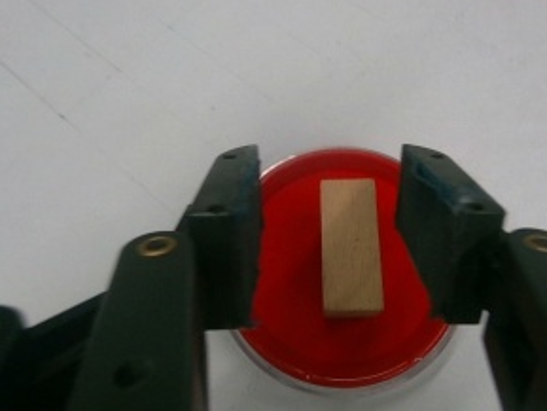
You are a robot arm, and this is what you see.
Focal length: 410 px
- the wooden block at (352, 247) z-depth (inches): 4
- pixel (265, 391) depth estimate (inches): 5
- farther one between pixel (303, 252) and pixel (519, 307): pixel (303, 252)
- estimated 3D distance, pixel (144, 197) to the wooden block at (352, 247) (inches): 3
